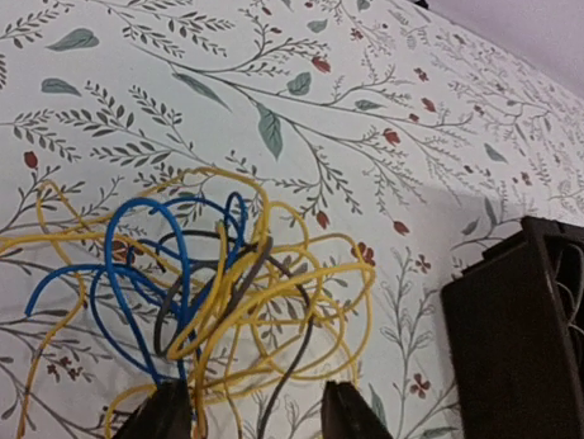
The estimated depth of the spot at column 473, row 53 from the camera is 45.5 centimeters.
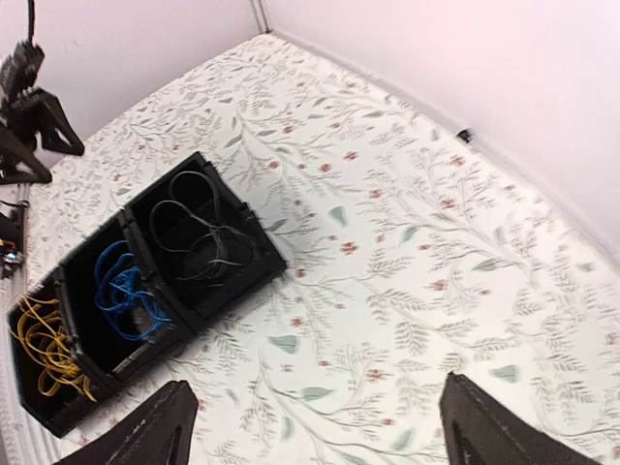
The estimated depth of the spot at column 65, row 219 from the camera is 50.0 centimeters.
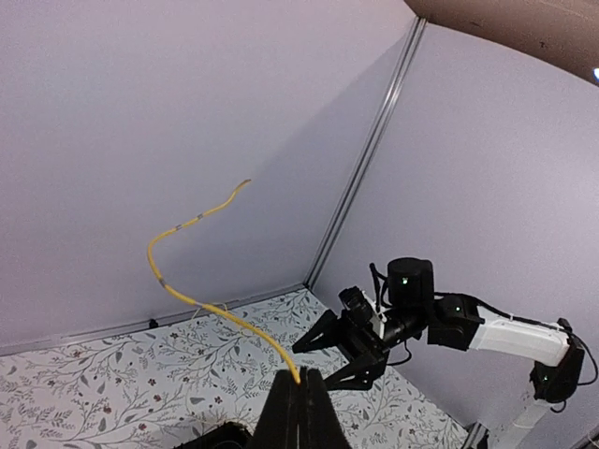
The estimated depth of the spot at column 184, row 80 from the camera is 48.1 centimeters.
